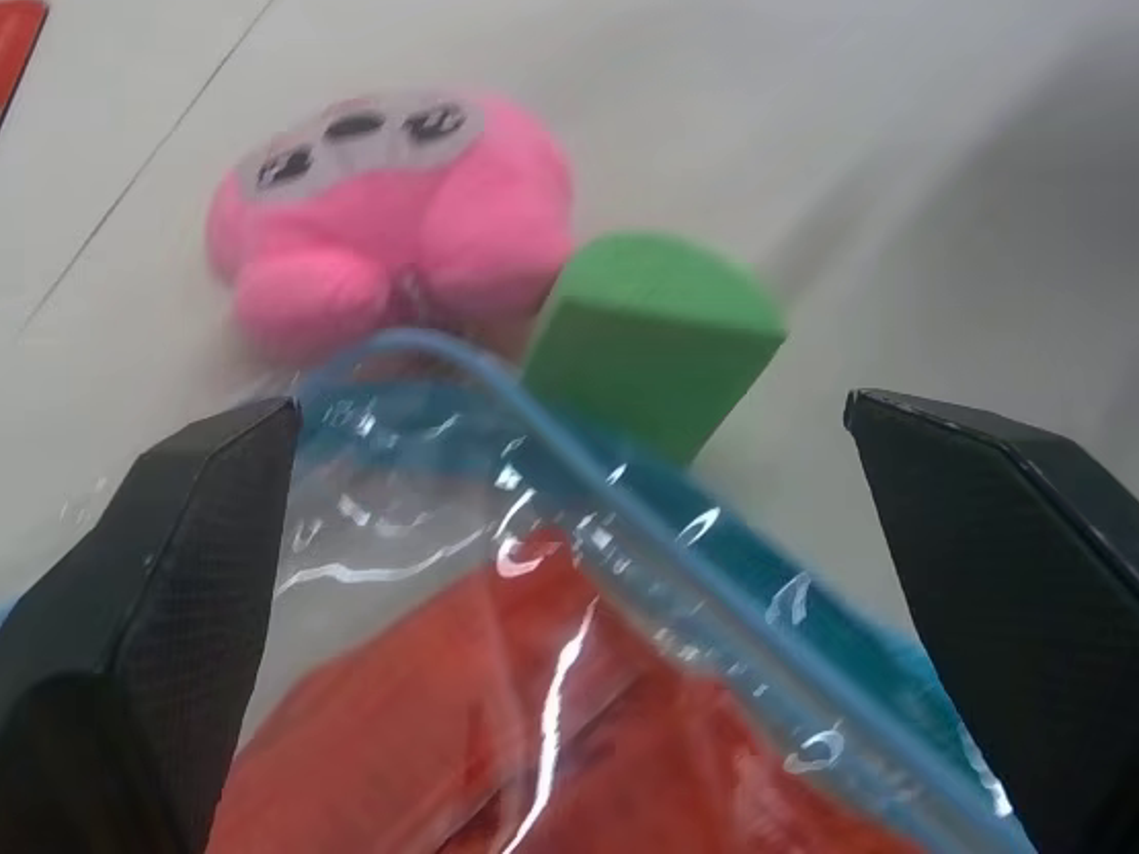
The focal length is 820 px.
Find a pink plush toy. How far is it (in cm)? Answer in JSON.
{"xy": [417, 206], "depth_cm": 18.3}
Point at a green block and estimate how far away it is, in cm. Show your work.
Pixel: (655, 335)
Edges: (552, 291), (749, 383)
Size in pixels = √((749 − 552)² + (383 − 291)²) = 217 px
Actual size ≈ 4.4 cm
Depth = focal length × actual size ÷ size in pixels = 820 × 4.4 ÷ 217 = 16.6 cm
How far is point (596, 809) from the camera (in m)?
0.136
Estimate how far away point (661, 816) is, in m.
0.134
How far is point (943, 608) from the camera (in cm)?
8.2
